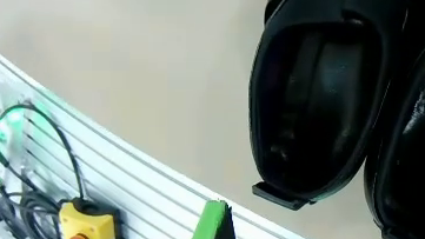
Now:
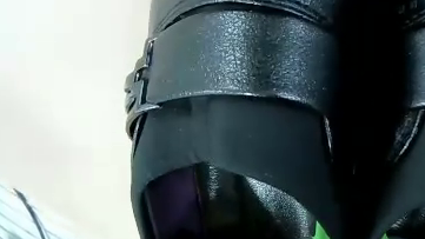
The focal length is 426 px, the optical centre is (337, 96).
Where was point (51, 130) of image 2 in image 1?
[131, 58]
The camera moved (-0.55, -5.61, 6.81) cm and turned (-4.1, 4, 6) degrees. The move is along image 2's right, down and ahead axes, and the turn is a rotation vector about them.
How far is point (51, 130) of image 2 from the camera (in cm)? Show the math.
In image 1: (131, 58)
Lens distortion: too large to triangulate
Depth ~ 23.4 cm
